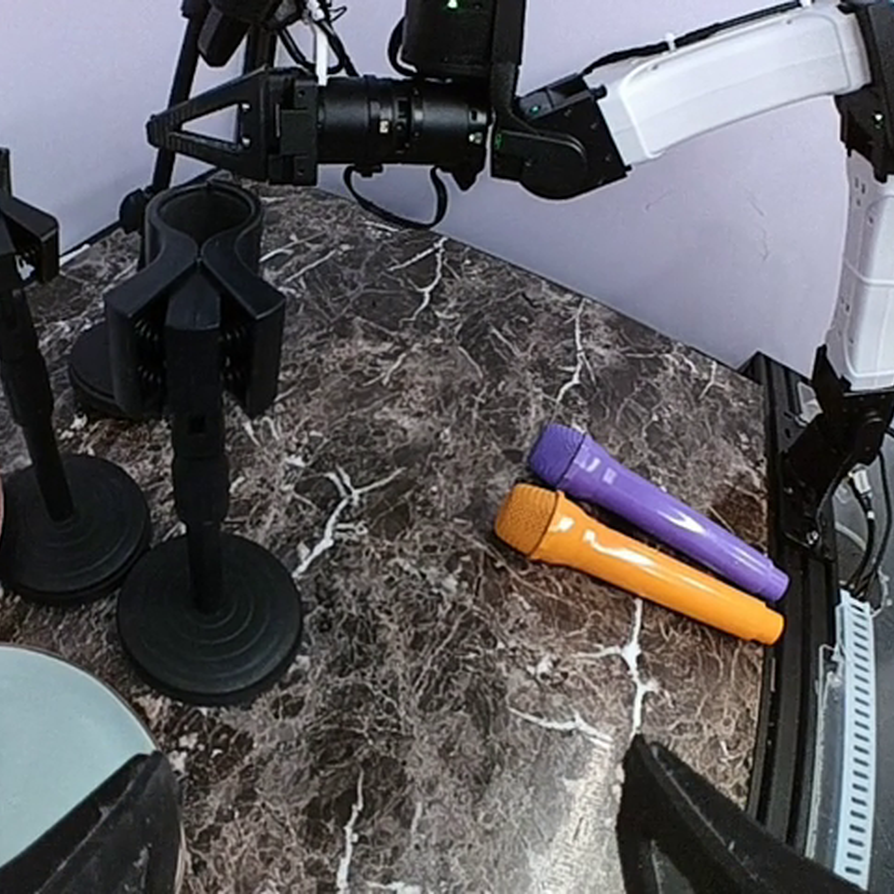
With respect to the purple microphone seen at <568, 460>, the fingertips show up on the left side of the frame.
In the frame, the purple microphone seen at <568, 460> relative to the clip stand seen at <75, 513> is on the right.
